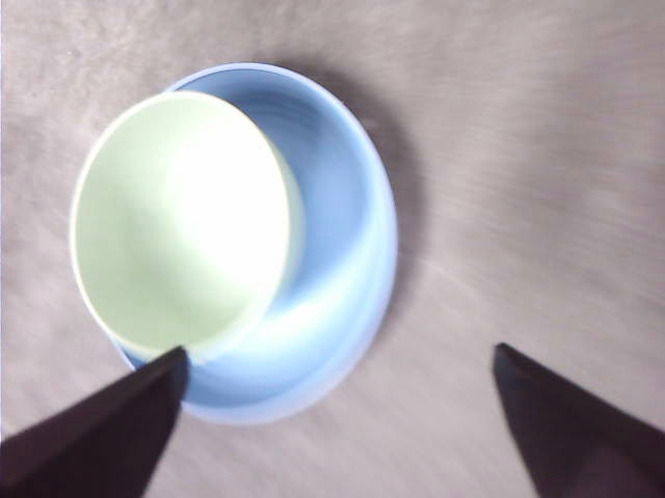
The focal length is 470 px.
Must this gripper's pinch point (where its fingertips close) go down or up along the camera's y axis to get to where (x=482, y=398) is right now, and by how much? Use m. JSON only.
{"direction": "down", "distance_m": 0.045}

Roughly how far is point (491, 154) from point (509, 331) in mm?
87

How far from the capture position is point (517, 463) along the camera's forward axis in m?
0.23

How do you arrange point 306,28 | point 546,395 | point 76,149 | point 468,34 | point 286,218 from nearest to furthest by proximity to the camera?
point 546,395 → point 286,218 → point 468,34 → point 306,28 → point 76,149

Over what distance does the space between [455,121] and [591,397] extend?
0.562 feet

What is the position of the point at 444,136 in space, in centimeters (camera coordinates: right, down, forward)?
(5.2, -5.6, 23.8)

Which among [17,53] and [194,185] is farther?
[17,53]

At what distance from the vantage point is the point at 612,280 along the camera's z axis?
0.21 m

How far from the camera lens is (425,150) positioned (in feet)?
0.79

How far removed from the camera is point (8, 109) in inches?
14.45

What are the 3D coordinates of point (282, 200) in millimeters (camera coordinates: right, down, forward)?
(-26, -21, 209)

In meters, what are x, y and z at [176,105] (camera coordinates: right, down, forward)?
(-0.081, -0.070, 0.231)

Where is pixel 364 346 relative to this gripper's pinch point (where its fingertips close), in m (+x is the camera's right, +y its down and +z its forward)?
(0.012, 0.023, 0.128)

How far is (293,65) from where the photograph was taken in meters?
0.27

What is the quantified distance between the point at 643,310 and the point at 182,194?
246mm

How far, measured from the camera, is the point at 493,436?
22.9 cm

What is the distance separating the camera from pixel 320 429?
0.26 m

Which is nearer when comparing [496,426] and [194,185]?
[496,426]

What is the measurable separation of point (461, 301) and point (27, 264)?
32.1cm

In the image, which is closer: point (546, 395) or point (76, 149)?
point (546, 395)

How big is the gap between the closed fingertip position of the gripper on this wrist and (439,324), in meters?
0.13

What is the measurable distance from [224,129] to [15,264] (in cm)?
24.0

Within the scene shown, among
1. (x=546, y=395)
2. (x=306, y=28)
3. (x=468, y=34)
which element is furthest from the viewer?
(x=306, y=28)

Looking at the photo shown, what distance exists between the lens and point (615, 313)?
0.691ft

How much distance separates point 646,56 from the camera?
205 millimetres

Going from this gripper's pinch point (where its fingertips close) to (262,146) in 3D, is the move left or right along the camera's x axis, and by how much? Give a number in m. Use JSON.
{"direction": "left", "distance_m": 0.036}

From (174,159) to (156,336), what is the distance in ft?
0.32
